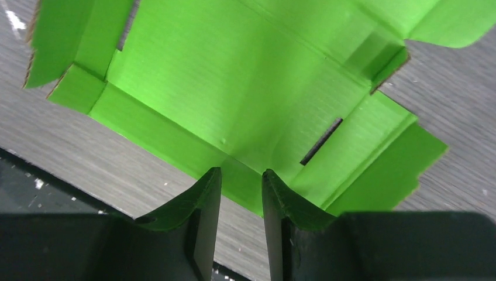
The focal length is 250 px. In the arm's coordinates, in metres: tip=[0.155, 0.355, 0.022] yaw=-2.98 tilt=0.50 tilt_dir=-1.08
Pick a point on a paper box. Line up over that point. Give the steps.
Paper box: pixel (230, 87)
Spot straight below the gripper: (243, 165)
Error right in the image ~ -0.006 m
Error up in the image ~ 0.049 m
Image right, in the arm's axes = (cos(yaw), sin(yaw)) = (cos(-2.98), sin(-2.98)) = (-0.987, -0.161)
Image up, in the arm's axes = (-sin(yaw), cos(yaw)) = (0.161, -0.987)
Move = error right * image right + error up * image up = -0.006 * (-0.987, -0.161) + 0.049 * (0.161, -0.987) = (0.014, -0.047) m
Target = tip + move = (0.155, 0.355) + (0.014, -0.047) = (0.169, 0.308) m
Length of the move = sqrt(0.014**2 + (-0.047)**2) = 0.049 m
Lined up to begin with (within 0.02 m)? 0.049 >= 0.02, so no
